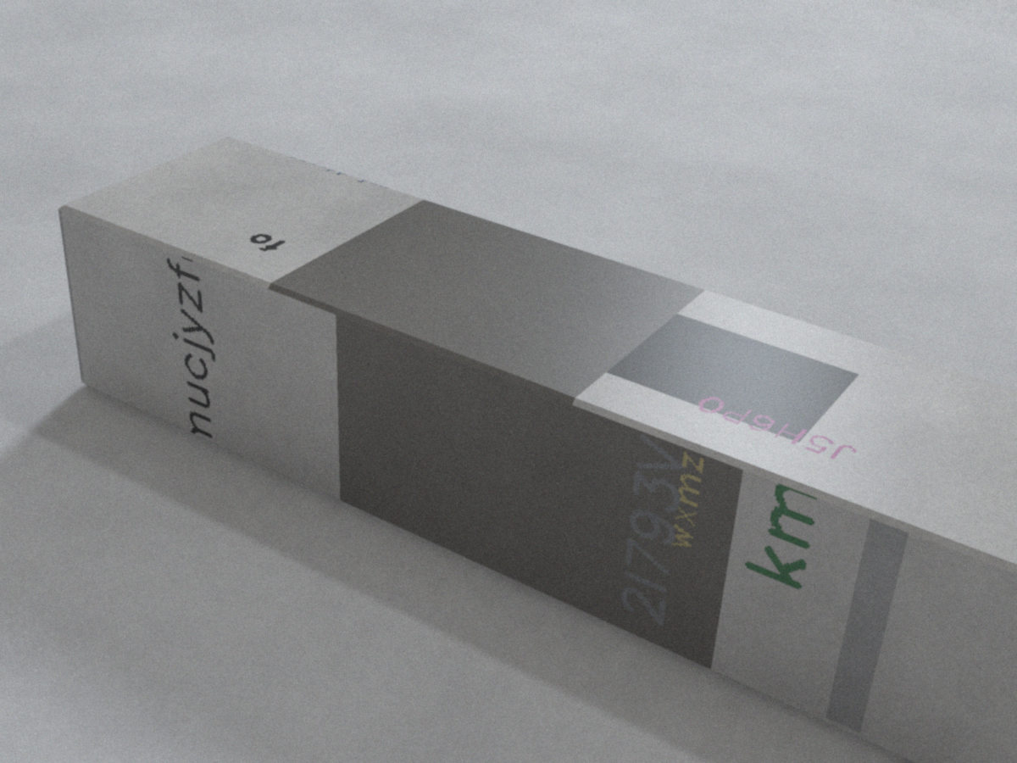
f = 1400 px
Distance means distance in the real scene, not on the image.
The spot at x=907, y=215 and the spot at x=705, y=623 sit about 18.3 cm from each other.
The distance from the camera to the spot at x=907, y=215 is 35.4 cm.
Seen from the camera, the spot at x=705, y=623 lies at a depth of 20.4 cm.
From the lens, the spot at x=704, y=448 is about 19.2 cm away.
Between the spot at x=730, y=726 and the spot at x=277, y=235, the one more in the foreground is the spot at x=730, y=726.
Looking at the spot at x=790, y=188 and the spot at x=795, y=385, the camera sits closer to the spot at x=795, y=385.
